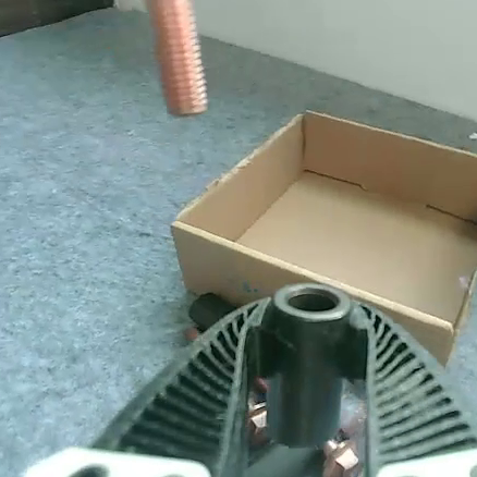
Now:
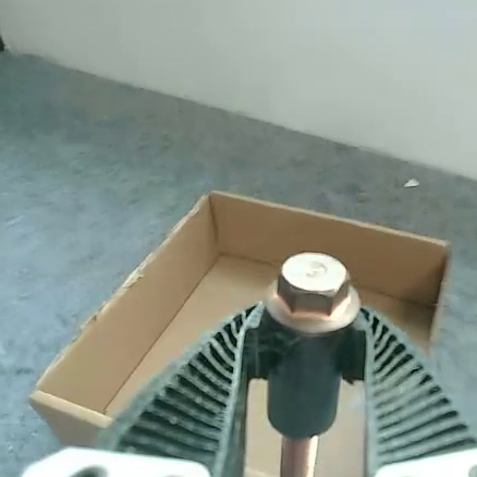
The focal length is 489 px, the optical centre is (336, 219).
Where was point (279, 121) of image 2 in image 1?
[356, 78]
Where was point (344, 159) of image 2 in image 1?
[414, 113]
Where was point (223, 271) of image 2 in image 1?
[307, 184]
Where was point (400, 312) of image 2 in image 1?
[458, 229]
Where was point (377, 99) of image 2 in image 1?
[451, 59]
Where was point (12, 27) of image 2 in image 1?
out of view
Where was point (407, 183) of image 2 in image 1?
[471, 136]
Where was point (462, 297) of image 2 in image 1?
out of view
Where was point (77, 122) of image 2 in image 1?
hidden
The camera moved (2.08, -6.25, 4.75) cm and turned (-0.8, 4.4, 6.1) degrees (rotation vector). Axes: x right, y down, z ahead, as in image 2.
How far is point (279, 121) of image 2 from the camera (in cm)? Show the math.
Same point in image 1: (356, 78)
Lens distortion: small
With the camera's turn undone = (356, 78) rotated by (0.8, -4.4, -6.1) degrees = (303, 71)
Shift in y = 71 - 121 = -50 px
Pixels from centre = 71 - 219 = -148 px
Depth = (focal length × move down - pixels from centre × move ahead) / shift = (489 × (-6.25) - (-148) × 4.75) / (-50) = (-3056.25 - (-703)) / (-50) = -2353.25 / (-50) = 47.1 cm
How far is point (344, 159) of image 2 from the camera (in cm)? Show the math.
Same point in image 1: (414, 113)
Lens distortion: small
With the camera's turn undone = (414, 113) rotated by (0.8, -4.4, -6.1) degrees = (364, 101)
Shift in y = 101 - 159 = -58 px
Pixels from centre = 101 - 219 = -118 px
Depth = (focal length × move down - pixels from centre × move ahead) / shift = (489 × (-6.25) - (-118) × 4.75) / (-58) = (-3056.25 - (-560.5)) / (-58) = -2495.75 / (-58) = 43.0 cm
